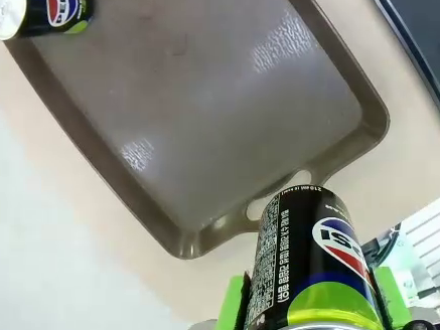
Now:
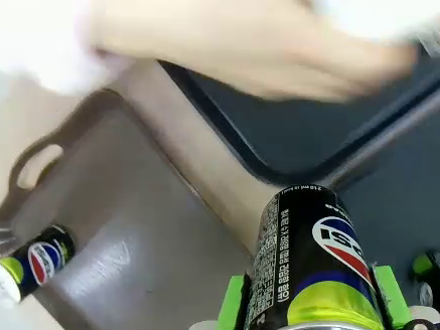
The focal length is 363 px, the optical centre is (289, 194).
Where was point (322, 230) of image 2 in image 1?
moved
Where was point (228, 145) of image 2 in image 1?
out of view
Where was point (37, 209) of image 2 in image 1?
out of view
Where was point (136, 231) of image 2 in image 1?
out of view
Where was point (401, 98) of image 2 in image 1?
out of view
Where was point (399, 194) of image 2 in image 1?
out of view
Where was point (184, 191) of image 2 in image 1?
out of view
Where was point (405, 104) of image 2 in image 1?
out of view
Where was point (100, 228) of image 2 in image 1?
out of view
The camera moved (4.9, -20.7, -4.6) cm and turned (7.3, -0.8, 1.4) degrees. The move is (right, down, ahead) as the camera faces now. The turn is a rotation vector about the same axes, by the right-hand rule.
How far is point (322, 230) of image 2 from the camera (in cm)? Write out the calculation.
Same point in image 1: it moved, so can't triangulate
Depth ≈ 14.0 cm
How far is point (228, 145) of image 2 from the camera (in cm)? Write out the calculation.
Same point in image 1: out of view, so can't triangulate
Depth ≈ 33.6 cm
